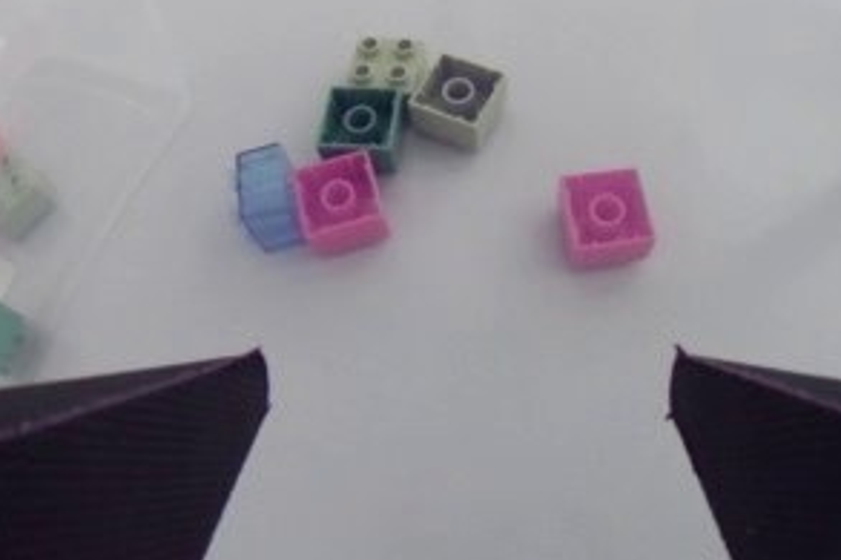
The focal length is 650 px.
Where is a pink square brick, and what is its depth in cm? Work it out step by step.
Location: (337, 190)
Endpoints: (298, 215), (376, 194)
Size in the image = √((376 − 298)² + (215 − 194)²) = 81 px
Physical size ≈ 3.2 cm
Depth = focal length × physical size / size in the image = 650 × 3.2 / 81 = 25.7 cm
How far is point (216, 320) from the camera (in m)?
0.249
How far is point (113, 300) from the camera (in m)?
0.254
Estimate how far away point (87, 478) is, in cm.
5.7
